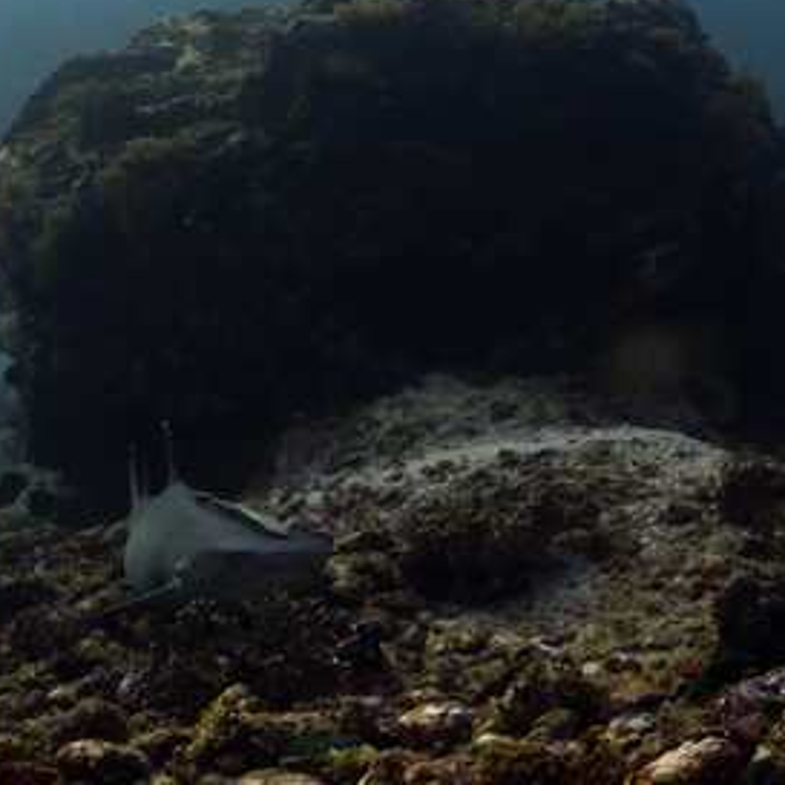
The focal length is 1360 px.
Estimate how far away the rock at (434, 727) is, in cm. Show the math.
Opposite edges: (395, 724), (473, 724)
Physical size ≈ 30.3 cm
Size in pixels = 473 − 395 = 78 px
Depth = focal length × physical size ÷ size in pixels = 1360 × 30.3 ÷ 78 = 528.3 cm
